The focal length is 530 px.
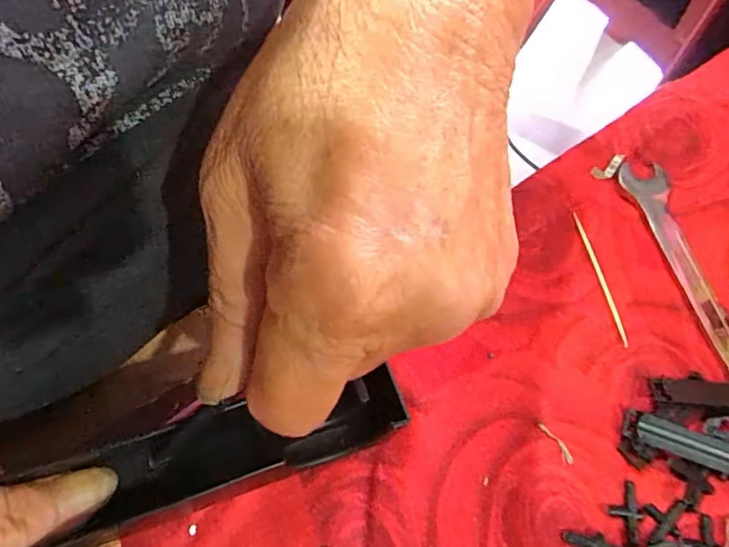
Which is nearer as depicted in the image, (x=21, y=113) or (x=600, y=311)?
(x=21, y=113)

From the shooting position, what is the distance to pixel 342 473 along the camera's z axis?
191mm

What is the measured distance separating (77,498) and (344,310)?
0.357ft

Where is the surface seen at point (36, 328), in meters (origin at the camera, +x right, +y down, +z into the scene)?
(-0.106, 0.018, 0.169)

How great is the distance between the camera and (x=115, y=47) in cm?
14.9

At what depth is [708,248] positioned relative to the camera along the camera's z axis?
231 millimetres

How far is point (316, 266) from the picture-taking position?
4.14 inches

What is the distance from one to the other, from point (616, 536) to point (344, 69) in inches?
7.01

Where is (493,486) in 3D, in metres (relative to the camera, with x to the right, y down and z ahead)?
(0.046, 0.076, 0.192)

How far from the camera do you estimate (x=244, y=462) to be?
201mm

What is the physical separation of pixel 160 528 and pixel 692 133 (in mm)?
281

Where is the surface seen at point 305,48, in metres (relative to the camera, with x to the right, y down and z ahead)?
(-0.013, -0.050, 0.117)

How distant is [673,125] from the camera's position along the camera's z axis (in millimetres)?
258

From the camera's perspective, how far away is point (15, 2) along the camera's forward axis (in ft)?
0.422

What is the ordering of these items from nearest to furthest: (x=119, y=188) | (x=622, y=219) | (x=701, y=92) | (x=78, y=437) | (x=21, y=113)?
(x=21, y=113)
(x=119, y=188)
(x=78, y=437)
(x=622, y=219)
(x=701, y=92)

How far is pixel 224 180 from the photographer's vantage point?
0.418 ft

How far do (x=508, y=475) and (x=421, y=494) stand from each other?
0.032 meters

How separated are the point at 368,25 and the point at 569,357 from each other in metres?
0.154

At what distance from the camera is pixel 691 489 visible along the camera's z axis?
0.194 metres

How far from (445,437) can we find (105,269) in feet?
0.442

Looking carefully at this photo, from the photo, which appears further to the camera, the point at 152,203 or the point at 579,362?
the point at 579,362

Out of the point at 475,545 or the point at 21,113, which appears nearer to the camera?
the point at 21,113

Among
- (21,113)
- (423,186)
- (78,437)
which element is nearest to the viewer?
(423,186)
